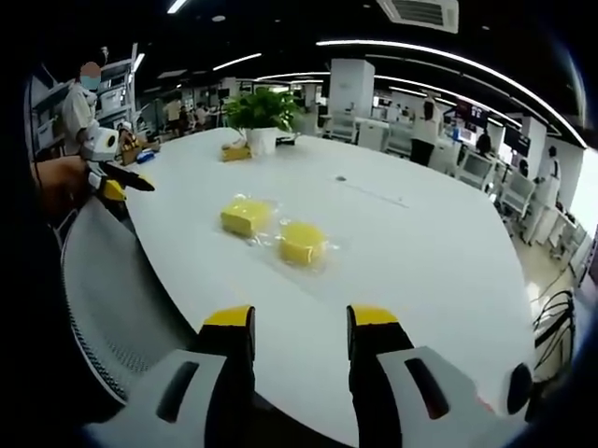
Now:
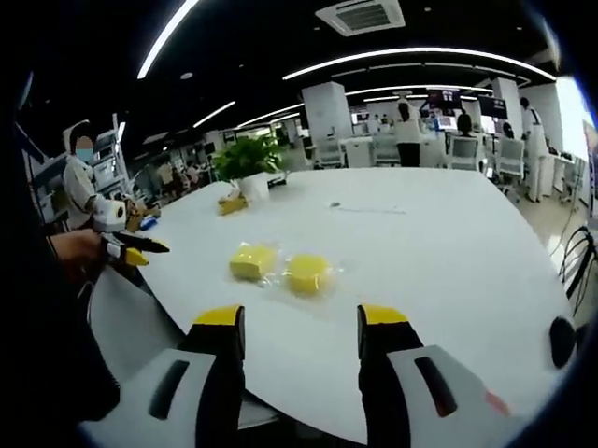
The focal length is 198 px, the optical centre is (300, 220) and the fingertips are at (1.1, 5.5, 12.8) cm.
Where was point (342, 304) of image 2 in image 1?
[331, 283]
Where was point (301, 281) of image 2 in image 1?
[293, 249]
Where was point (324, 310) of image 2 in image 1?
[313, 285]
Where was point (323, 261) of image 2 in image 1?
[319, 233]
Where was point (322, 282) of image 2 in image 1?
[315, 256]
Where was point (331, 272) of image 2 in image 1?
[325, 246]
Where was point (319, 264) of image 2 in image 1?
[315, 236]
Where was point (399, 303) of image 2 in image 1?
[386, 298]
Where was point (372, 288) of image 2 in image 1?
[362, 274]
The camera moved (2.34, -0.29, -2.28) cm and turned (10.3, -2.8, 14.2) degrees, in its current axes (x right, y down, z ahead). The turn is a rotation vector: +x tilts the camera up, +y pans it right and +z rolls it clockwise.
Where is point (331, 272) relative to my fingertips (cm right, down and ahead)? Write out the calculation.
Same point in image 1: (325, 246)
Lens distortion: small
With the camera's turn undone = (325, 246) rotated by (-10.3, 2.8, -14.2) degrees = (346, 275)
Shift in x = 346 - 331 = 15 px
Pixels from centre = 346 - 300 = 46 px
Depth = (focal length * move right - pixels from centre * move ahead) / shift = (198 * 2.34 - 46 * (-2.28)) / 15 = (463.32 - (-104.88)) / 15 = 568.2 / 15 = 37.9 cm
Right of the camera ~ 6.0 cm
Down from the camera ~ 10.2 cm
From the fingertips = (right, down, depth) - fingertips = (6.0, 10.2, 37.9) - (1.1, 5.5, 12.8) = (4.9, 4.7, 25.1) cm
Would the fingertips close on that exact spot? no
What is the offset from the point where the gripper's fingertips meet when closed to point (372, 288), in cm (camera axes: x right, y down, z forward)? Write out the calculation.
Same point in image 1: (362, 274)
Lens distortion: small
With the camera's turn undone = (362, 274) rotated by (-10.3, 2.8, -14.2) degrees = (394, 296)
Shift in x = 394 - 372 = 22 px
Pixels from centre = 394 - 300 = 94 px
Depth = (focal length * move right - pixels from centre * move ahead) / shift = (198 * 2.34 - 94 * (-2.28)) / 22 = (463.32 - (-214.32)) / 22 = 677.64 / 22 = 30.8 cm
Right of the camera ~ 12.2 cm
Down from the camera ~ 11.7 cm
From the fingertips = (right, down, depth) - fingertips = (12.2, 11.7, 30.8) - (1.1, 5.5, 12.8) = (11.1, 6.2, 18.0) cm
Would the fingertips close on that exact spot? no
